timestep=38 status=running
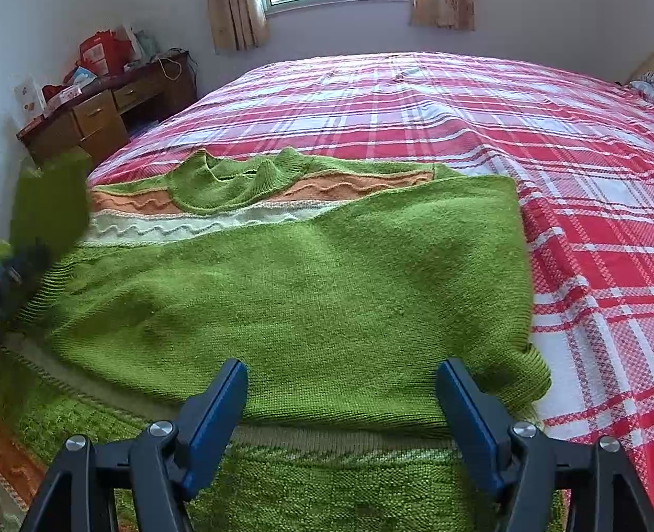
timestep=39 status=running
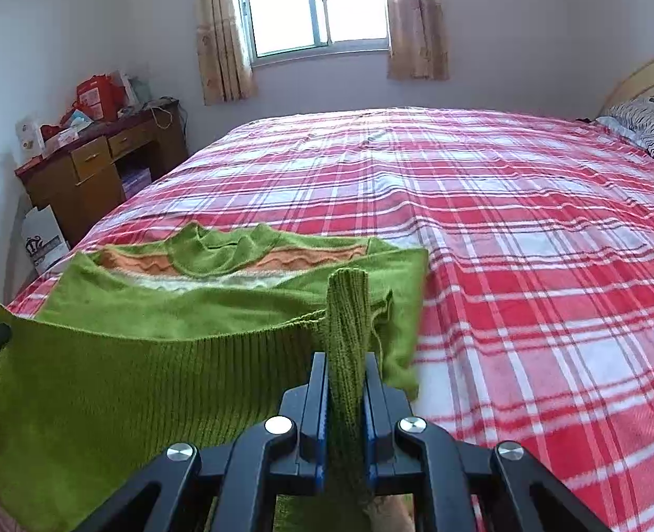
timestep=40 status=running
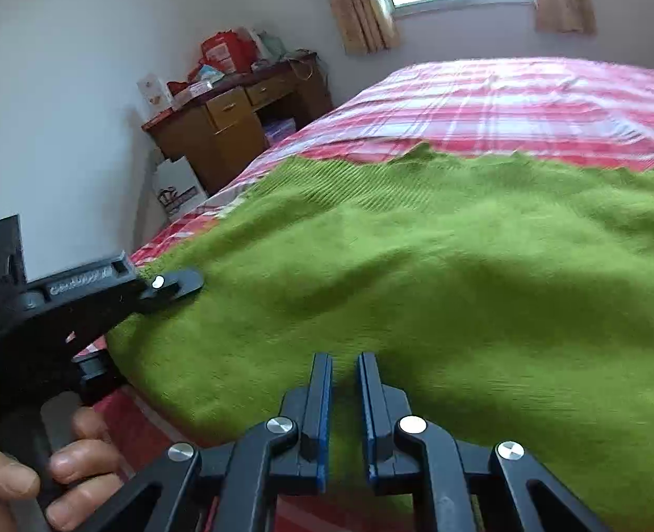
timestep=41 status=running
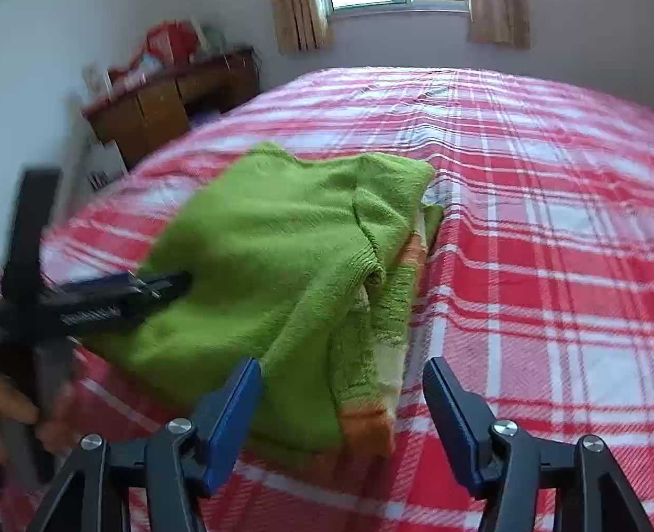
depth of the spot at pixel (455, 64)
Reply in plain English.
The depth is 1620 mm.

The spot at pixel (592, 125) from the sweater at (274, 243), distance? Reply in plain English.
That's roughly 667 mm.

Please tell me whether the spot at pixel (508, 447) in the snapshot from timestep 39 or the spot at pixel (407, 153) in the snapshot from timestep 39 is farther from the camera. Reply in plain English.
The spot at pixel (407, 153) in the snapshot from timestep 39.

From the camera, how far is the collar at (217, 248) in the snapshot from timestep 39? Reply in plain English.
I'd say 367 mm.

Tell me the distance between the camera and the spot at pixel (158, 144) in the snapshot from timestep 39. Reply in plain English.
About 1871 mm from the camera.

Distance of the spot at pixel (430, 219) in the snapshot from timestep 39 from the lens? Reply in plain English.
The depth is 353 mm.

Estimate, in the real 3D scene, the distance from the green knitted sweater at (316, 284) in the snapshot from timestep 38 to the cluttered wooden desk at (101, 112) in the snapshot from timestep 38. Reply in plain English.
It comes to 1749 mm.

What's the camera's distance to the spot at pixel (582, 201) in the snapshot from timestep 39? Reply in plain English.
It's 365 mm away.

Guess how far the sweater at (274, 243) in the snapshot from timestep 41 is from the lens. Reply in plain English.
Estimated at 186 mm.

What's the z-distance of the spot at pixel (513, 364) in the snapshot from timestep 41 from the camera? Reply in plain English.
148 mm.

